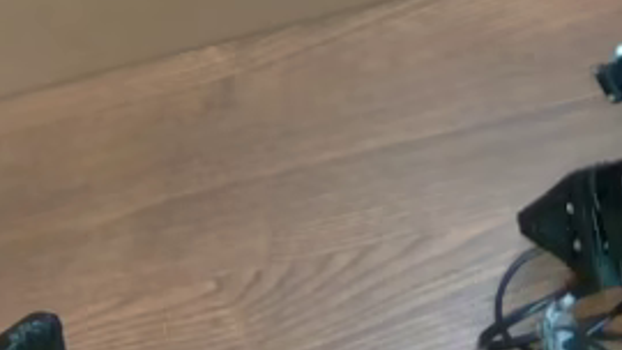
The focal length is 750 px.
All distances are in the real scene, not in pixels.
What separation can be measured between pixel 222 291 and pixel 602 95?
0.372 meters

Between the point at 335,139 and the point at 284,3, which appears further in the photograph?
the point at 284,3

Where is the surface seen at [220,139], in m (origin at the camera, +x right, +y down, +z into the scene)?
(-0.087, -0.036, 0.724)

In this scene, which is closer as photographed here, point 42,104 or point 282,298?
point 282,298

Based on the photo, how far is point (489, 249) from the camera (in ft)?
2.019

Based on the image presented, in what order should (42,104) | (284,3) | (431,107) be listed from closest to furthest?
(431,107) → (284,3) → (42,104)

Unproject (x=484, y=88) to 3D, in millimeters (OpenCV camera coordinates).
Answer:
(160, -80, 686)

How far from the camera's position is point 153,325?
65.0 centimetres

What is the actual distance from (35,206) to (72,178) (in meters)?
0.043

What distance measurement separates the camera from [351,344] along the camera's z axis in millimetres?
606

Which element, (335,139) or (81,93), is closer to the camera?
(335,139)

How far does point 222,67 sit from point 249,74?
32mm

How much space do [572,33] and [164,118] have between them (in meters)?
0.403

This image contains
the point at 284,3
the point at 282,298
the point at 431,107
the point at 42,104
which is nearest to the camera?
the point at 282,298

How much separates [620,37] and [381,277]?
31.4 centimetres

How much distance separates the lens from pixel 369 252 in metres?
0.637

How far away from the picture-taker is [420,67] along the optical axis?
0.710 m

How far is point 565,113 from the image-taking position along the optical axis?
0.656 metres

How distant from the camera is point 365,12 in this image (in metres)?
0.757

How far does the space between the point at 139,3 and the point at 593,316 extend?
489 mm

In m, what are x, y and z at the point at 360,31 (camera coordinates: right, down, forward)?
(0.050, -0.146, 0.746)

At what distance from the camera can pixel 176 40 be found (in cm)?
76.9

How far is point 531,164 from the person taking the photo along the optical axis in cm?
64.2
